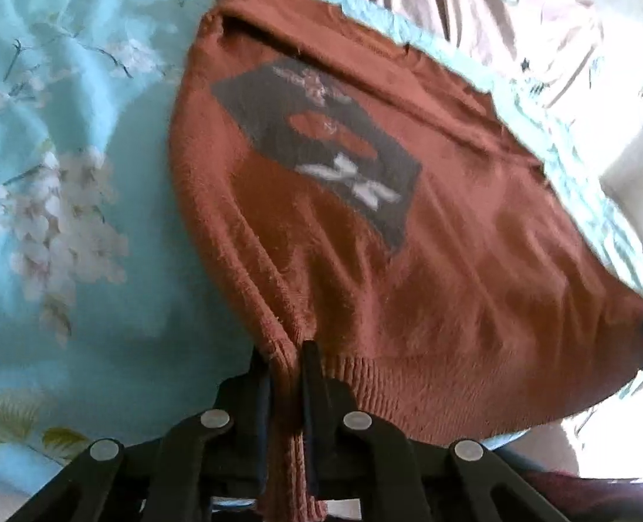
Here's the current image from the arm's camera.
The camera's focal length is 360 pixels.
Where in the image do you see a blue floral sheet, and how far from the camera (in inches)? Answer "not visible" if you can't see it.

column 0, row 190, 4.0 inches

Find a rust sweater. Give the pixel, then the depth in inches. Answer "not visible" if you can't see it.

column 409, row 237, 7.6 inches

